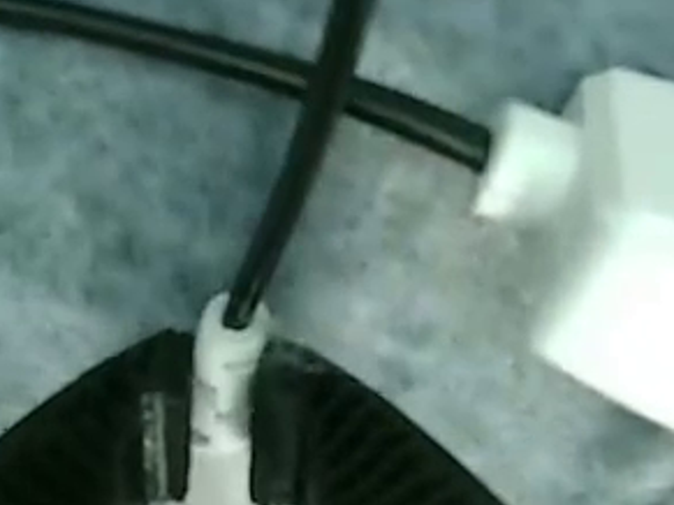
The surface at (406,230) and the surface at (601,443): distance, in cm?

4.2

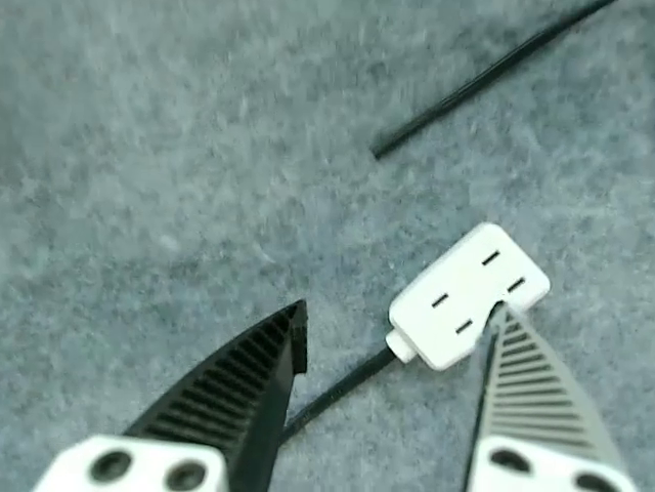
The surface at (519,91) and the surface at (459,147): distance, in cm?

2.9

